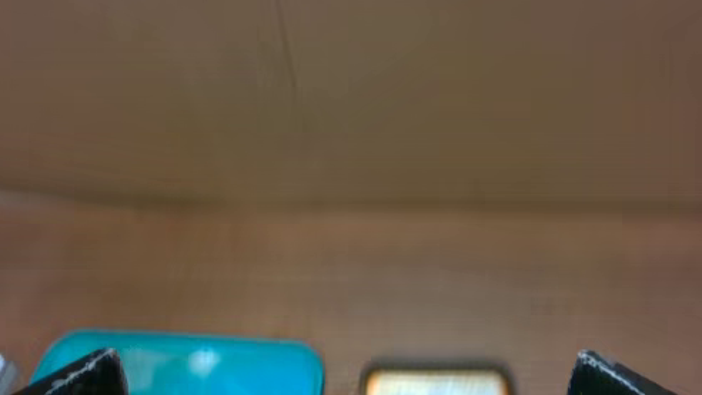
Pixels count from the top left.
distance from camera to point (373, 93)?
0.621 m.
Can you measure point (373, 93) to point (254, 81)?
0.159 m.
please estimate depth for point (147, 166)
0.773 m.
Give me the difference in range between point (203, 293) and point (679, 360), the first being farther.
0.148 m.
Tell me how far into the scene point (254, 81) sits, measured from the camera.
0.621 m.
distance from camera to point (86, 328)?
0.714 m.
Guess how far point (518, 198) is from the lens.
0.753 m.
